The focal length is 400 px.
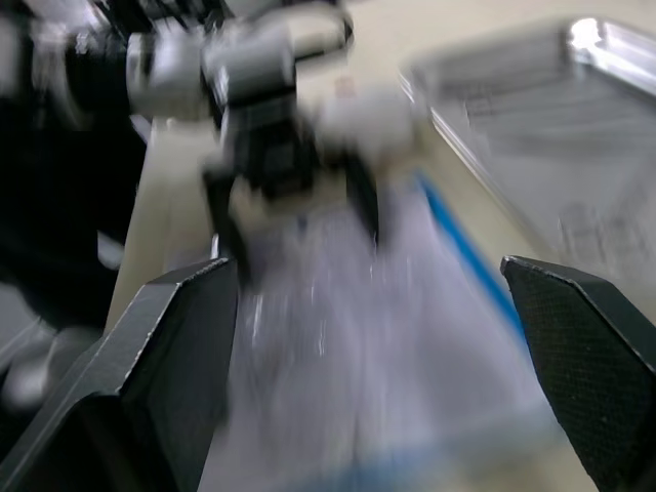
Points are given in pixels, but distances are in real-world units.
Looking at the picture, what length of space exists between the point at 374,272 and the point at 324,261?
0.033 metres

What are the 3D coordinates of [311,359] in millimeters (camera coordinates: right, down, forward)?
(-10, 61, 206)

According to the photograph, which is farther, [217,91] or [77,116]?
[77,116]

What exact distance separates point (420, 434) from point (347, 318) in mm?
71

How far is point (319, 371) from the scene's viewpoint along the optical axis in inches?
7.89

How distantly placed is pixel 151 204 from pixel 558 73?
1.262ft

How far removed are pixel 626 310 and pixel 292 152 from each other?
0.670ft

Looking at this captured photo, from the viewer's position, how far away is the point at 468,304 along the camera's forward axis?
216mm

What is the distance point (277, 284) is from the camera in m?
0.247

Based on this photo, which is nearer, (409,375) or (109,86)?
(409,375)

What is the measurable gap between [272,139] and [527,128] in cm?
21.3

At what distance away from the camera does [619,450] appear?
63 millimetres

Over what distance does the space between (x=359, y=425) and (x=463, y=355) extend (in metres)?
0.061

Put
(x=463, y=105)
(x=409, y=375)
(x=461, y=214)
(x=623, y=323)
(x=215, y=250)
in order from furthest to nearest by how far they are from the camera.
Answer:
(x=463, y=105), (x=461, y=214), (x=215, y=250), (x=409, y=375), (x=623, y=323)

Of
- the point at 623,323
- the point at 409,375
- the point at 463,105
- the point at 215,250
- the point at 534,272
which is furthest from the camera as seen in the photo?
the point at 463,105

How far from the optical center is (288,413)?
187mm

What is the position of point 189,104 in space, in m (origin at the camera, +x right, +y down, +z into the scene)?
(-0.105, -0.099, 0.295)

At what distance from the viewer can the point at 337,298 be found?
0.764 feet

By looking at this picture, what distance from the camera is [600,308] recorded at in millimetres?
66

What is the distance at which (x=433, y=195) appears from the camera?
28.2 centimetres

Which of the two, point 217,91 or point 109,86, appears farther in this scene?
point 109,86

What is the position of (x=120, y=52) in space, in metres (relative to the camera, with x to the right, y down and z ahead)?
(-0.153, -0.135, 0.289)

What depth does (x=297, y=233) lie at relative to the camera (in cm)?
27.7
